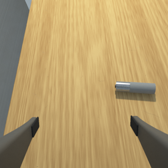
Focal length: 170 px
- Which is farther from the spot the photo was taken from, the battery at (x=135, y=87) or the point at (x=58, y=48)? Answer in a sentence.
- Of the battery at (x=135, y=87) and the point at (x=58, y=48), the more remote from the camera is the point at (x=58, y=48).
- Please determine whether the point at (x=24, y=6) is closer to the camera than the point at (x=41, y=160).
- no
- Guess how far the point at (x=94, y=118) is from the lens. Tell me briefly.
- The depth of the point at (x=94, y=118) is 22 cm.
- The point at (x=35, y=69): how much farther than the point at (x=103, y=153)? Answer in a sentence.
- Depth-wise, the point at (x=35, y=69) exceeds the point at (x=103, y=153) by 8 cm.
